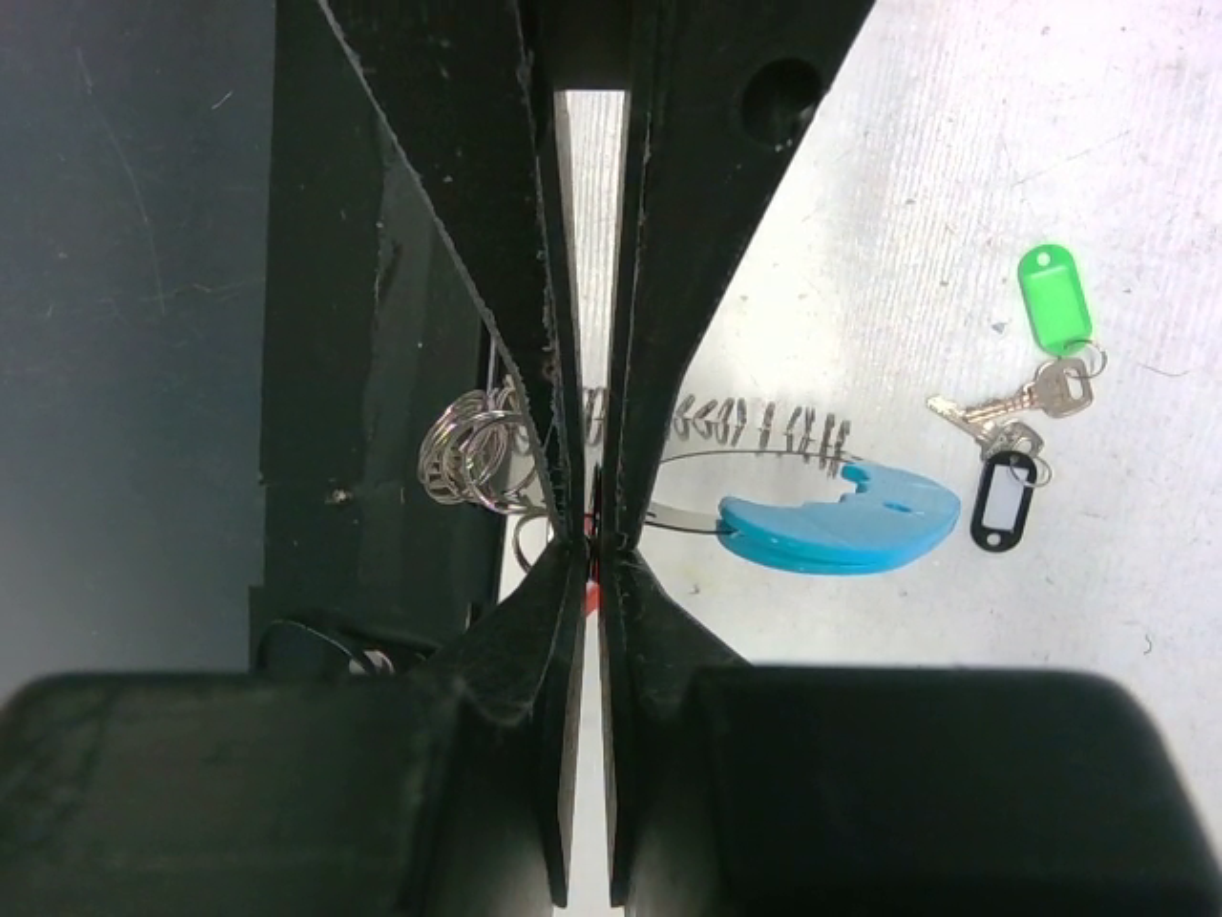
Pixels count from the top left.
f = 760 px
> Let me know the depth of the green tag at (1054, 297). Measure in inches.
Roughly 12.8 in from the viewpoint.
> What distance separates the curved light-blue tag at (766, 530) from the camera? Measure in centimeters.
The camera is 14.6 cm from the curved light-blue tag at (766, 530).
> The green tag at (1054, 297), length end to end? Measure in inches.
It's 1.9 in long.
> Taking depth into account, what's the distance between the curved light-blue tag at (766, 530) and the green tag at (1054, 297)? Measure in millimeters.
roughly 258 mm
